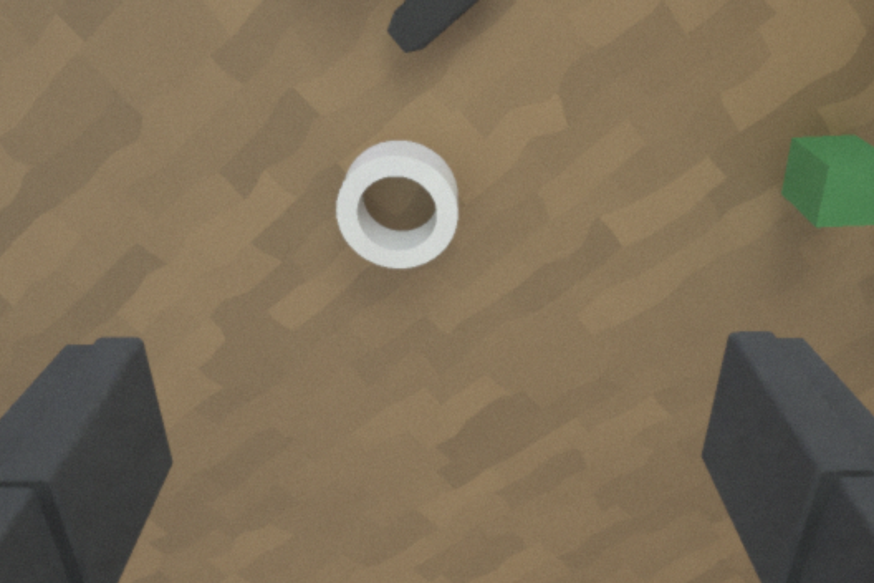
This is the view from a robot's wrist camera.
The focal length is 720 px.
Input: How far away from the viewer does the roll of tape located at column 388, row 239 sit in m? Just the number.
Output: 0.302
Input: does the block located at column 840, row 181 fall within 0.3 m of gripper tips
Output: yep
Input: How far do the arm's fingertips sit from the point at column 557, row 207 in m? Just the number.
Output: 0.205
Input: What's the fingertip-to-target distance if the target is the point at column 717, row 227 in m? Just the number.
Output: 0.232
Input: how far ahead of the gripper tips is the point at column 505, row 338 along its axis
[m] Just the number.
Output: 0.194
